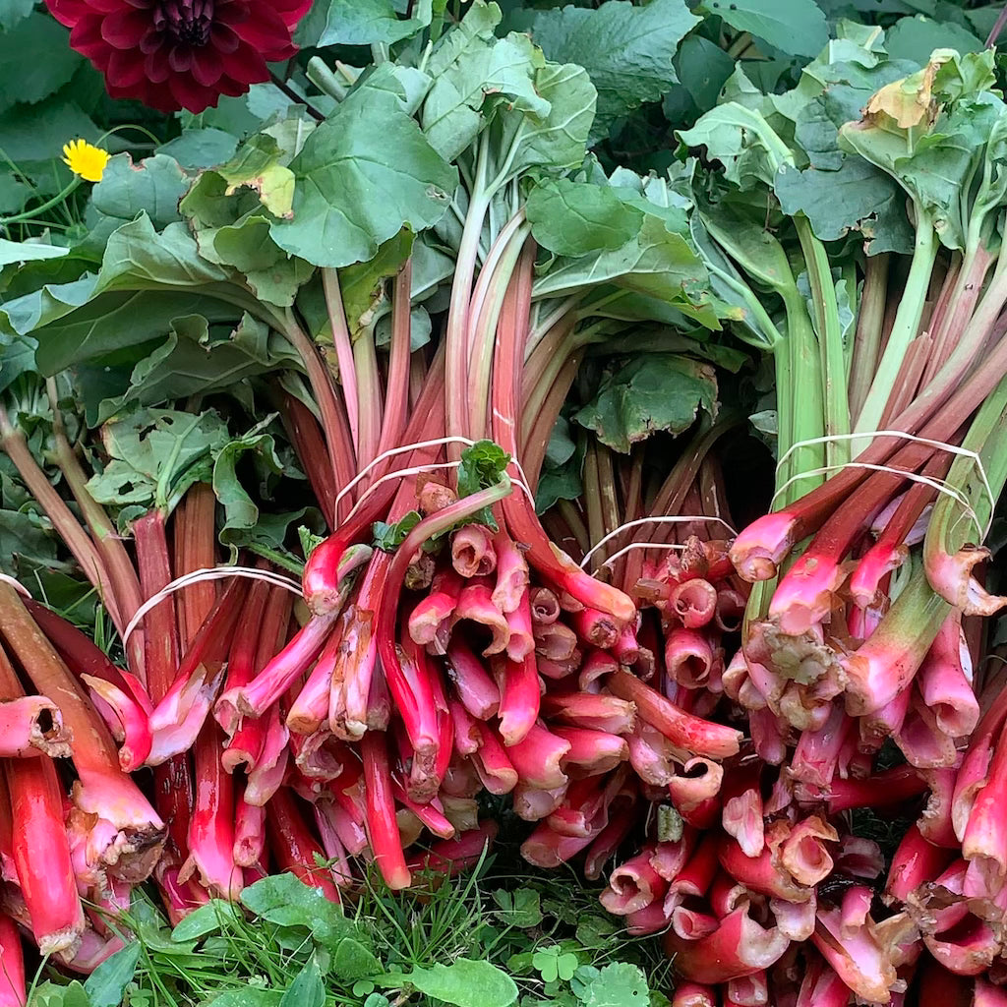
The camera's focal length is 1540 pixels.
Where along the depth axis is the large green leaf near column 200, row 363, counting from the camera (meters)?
The large green leaf near column 200, row 363 sits about 1.035 m away.

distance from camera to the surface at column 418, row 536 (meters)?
Roughly 0.881 m from the viewpoint.

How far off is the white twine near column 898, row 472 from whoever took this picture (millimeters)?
895 mm, roughly.

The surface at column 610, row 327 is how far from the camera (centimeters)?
Somewhere near 107.3 cm.

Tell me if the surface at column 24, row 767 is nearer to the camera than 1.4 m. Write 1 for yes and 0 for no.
1

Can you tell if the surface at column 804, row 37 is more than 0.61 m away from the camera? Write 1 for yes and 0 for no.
1

